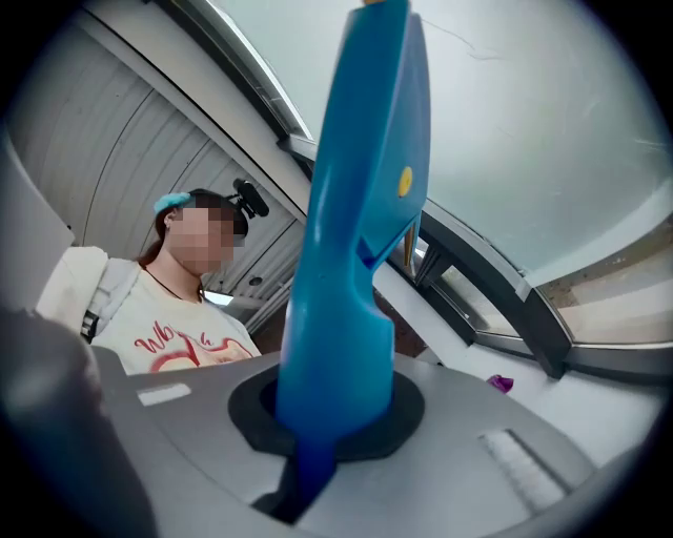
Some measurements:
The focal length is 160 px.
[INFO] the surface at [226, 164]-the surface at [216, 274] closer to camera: surface at [226, 164]
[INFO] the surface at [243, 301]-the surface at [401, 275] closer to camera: surface at [401, 275]
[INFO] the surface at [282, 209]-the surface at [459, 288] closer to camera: surface at [459, 288]
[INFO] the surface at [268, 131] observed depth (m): 1.07
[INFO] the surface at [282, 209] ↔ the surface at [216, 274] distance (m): 1.35
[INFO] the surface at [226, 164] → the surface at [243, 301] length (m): 2.20
